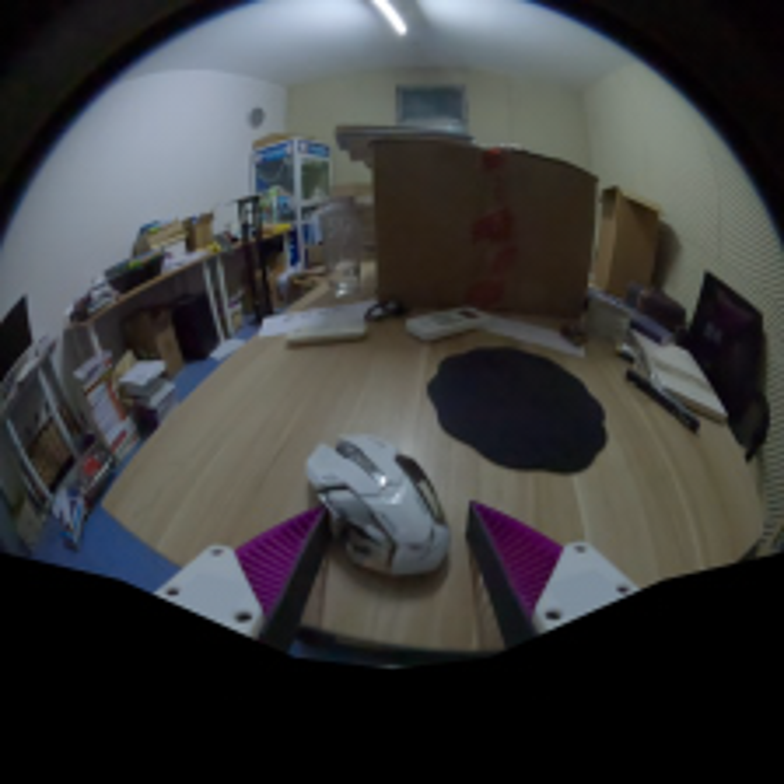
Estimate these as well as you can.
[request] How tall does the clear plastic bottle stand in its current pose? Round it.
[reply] It stands 0.19m high.
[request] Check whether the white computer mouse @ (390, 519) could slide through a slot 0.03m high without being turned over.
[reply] no
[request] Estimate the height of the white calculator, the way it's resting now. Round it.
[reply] I'd say 0.02m.
